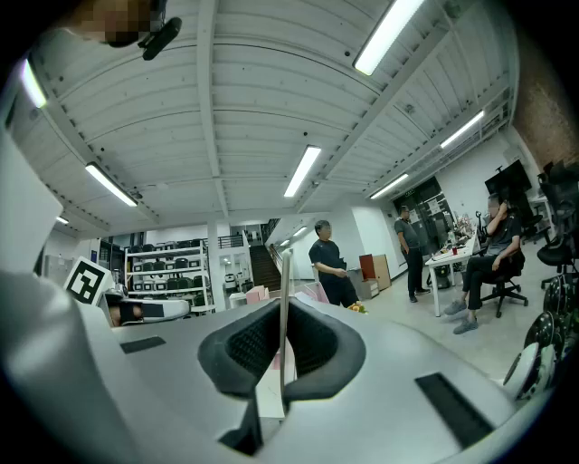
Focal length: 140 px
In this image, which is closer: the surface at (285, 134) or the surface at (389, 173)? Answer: the surface at (285, 134)
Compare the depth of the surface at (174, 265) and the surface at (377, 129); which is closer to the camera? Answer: the surface at (377, 129)
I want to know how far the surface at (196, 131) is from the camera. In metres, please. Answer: 1.33 metres
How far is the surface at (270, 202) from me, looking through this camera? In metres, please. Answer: 3.61 metres
